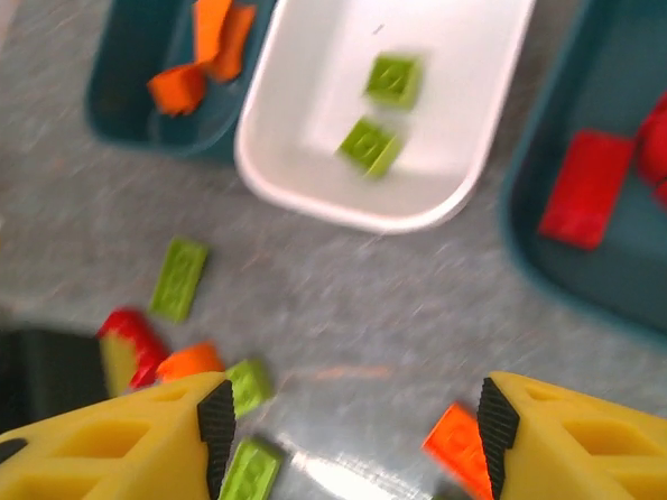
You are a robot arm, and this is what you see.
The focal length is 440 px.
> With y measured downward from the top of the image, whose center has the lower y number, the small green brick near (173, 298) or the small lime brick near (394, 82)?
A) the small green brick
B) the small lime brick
B
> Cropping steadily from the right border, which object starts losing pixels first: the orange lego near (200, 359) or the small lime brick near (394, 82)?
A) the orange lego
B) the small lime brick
B
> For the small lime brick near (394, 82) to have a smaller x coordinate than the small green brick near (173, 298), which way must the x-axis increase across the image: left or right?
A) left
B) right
A
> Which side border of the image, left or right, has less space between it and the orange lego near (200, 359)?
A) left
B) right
A
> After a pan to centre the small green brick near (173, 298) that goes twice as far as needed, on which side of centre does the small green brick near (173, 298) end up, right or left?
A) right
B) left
A
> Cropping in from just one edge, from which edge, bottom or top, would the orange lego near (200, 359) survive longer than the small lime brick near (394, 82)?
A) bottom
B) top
B
